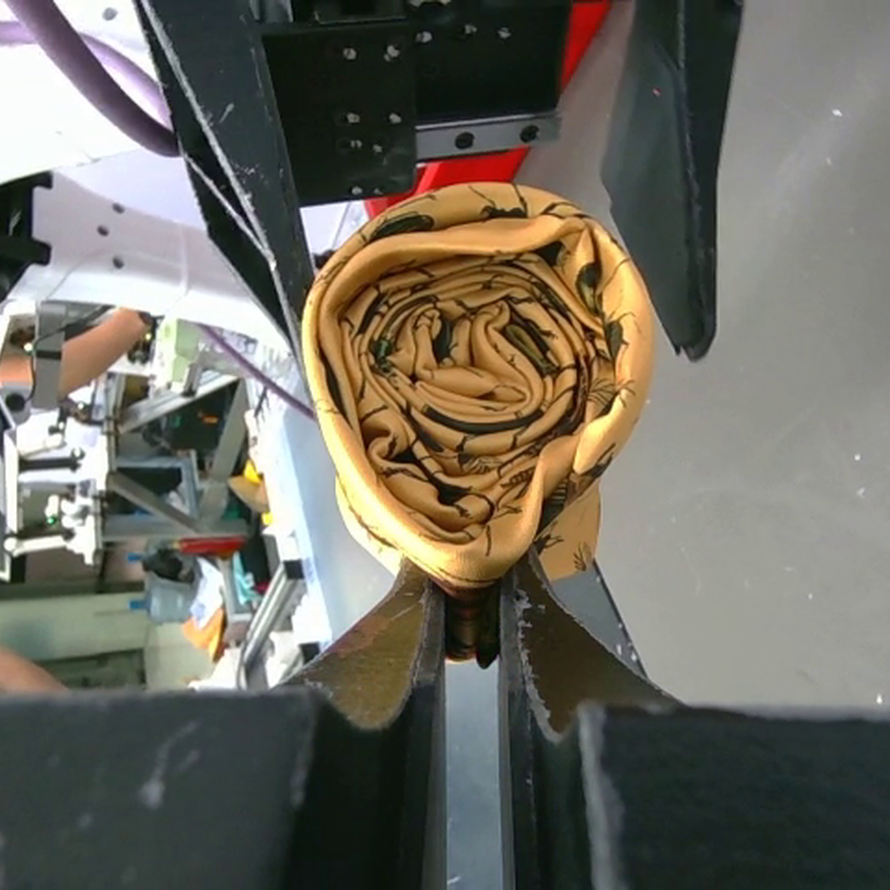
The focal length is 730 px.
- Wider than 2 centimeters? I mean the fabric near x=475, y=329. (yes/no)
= Yes.
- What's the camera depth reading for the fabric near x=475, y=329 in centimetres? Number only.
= 13.1
